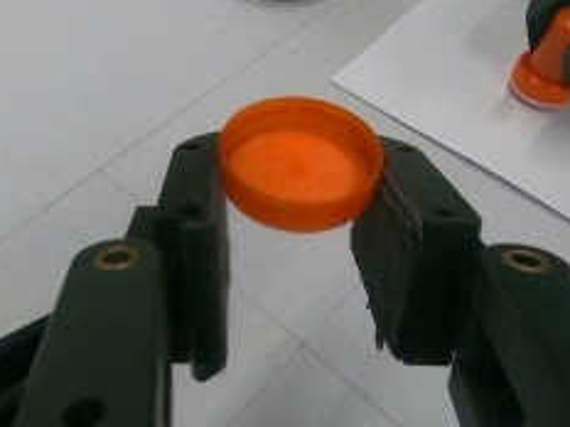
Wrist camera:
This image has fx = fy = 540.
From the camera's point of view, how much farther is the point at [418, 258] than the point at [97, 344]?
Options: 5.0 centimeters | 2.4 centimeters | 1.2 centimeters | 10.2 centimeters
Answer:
2.4 centimeters
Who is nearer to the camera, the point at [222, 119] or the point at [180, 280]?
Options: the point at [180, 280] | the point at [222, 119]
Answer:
the point at [180, 280]
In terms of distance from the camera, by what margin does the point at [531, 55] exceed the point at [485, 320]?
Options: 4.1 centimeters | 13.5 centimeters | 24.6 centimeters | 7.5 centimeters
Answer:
13.5 centimeters
